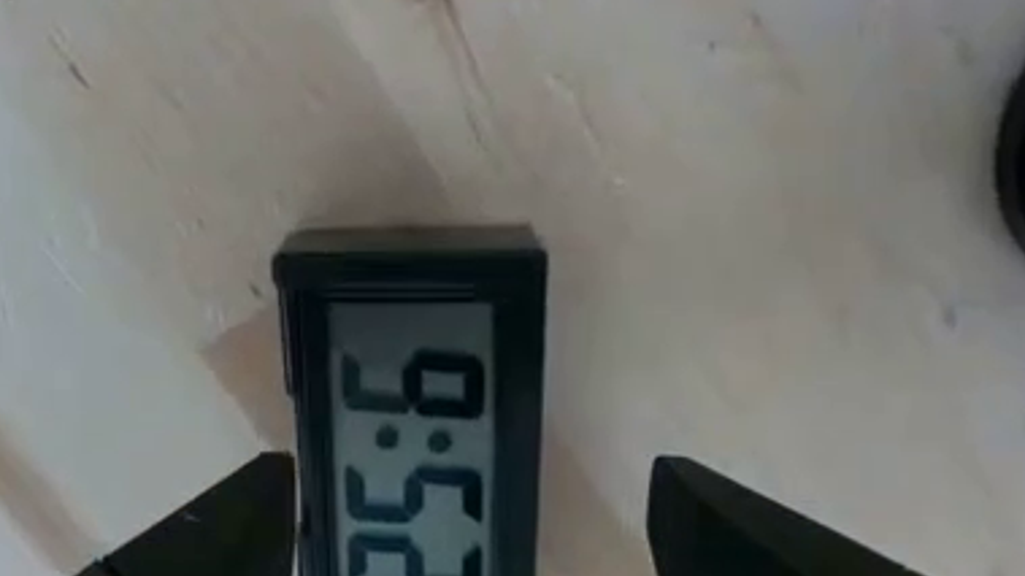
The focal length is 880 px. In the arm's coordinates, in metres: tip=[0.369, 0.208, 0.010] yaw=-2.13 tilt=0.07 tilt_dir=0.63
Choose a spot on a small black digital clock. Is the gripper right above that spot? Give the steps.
Small black digital clock: at (415, 447)
Going straight down, the gripper lands at: (475, 468)
Gap right in the picture ≈ -0.008 m
Gap up in the picture ≈ 0.003 m
Picture right, in the arm's axes = (cos(yaw), sin(yaw)) = (cos(-2.13), sin(-2.13)) = (-0.531, -0.848)
Picture up, in the arm's axes = (-sin(yaw), cos(yaw)) = (0.848, -0.531)
Move = gap right × picture right + gap up × picture up = -0.008 × (-0.531, -0.848) + 0.003 × (0.848, -0.531) = (0.007, 0.005) m
New position = tip + move = (0.369, 0.208) + (0.007, 0.005) = (0.376, 0.213) m
Distance to move = √(0.007² + 0.005²) = 0.009 m
Lined up (within 0.02 m)? 0.009 < 0.02, so yes
